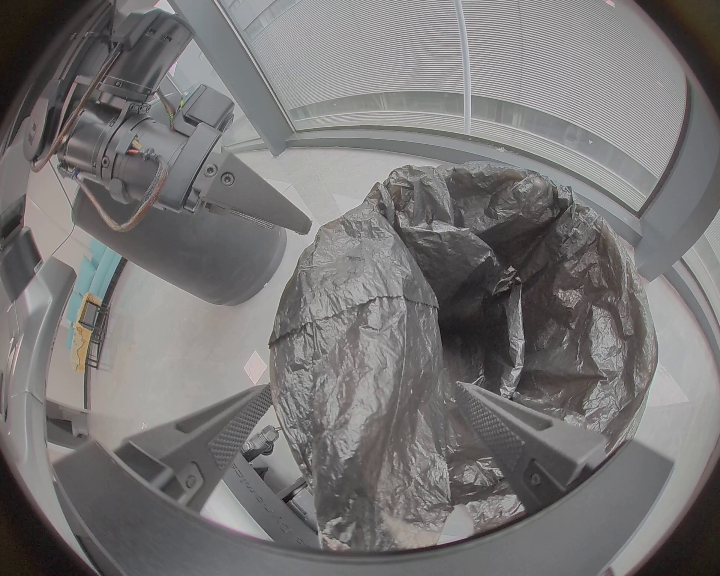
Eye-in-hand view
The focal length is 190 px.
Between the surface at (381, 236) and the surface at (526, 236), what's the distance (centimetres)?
12.3 centimetres

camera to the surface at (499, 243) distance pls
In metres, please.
0.139 metres

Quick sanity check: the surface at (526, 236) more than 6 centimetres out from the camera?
yes

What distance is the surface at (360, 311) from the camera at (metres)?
0.090 metres

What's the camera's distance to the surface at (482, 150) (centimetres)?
40.0 centimetres

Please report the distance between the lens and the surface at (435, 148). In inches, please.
18.1 inches

